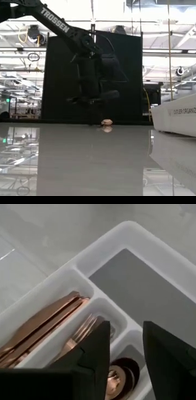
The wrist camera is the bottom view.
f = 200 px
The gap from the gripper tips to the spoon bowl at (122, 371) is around 0.141 m.
